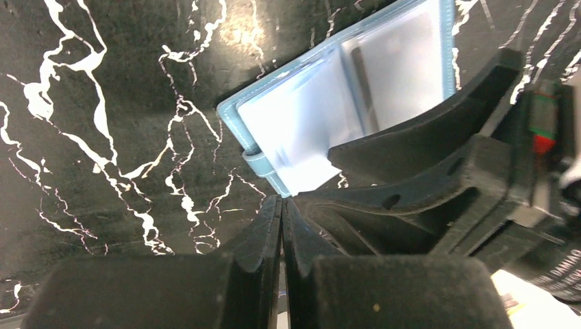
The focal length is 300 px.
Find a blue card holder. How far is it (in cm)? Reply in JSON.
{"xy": [372, 78], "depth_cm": 20.0}
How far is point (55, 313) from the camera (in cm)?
3.0
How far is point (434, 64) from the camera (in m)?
0.207
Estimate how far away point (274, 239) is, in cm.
9.1
